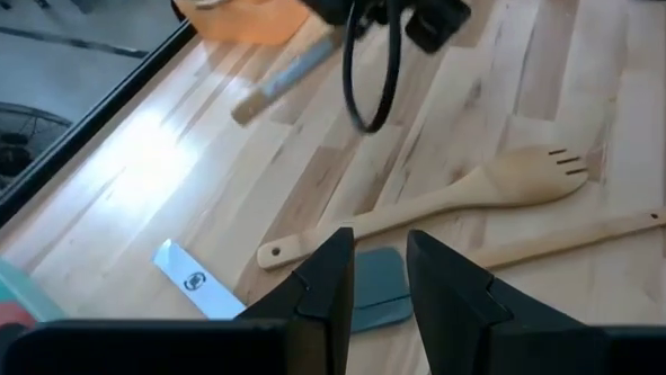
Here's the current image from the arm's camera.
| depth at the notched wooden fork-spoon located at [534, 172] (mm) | 313 |
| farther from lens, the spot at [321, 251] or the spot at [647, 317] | spot at [647, 317] |
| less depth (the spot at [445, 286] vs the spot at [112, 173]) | spot at [445, 286] |
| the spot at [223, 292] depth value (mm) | 316 |
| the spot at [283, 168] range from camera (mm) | 395 |
